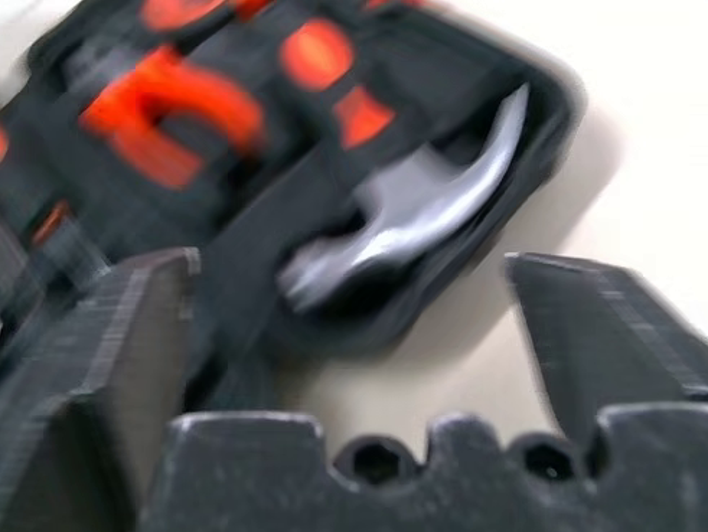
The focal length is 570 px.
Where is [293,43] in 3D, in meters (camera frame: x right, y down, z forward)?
(-0.026, -0.094, 0.237)

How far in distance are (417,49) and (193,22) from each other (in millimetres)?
108

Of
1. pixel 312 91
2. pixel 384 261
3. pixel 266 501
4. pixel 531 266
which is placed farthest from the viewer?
pixel 312 91

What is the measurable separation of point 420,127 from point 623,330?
145mm

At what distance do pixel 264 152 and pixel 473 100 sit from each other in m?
0.078

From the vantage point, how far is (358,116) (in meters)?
0.210

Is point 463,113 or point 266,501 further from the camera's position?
point 463,113

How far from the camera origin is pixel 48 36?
277mm

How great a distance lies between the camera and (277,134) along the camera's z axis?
21.3 cm

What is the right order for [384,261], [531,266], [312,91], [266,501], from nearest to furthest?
[266,501] < [531,266] < [384,261] < [312,91]

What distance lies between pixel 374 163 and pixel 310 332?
0.064m

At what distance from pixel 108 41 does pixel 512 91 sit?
0.190 metres

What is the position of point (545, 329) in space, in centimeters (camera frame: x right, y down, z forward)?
(3.0, 1.0, 9.3)

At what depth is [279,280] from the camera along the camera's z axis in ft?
0.604

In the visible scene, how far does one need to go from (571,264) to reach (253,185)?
14.5cm

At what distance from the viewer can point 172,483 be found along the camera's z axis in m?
0.053

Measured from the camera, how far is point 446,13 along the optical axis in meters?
0.230

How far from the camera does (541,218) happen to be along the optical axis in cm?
18.9

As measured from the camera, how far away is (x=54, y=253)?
0.207 metres

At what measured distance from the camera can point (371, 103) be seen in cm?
21.3

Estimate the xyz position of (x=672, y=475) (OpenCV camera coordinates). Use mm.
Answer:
(30, 20, 56)

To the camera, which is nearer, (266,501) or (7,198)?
(266,501)
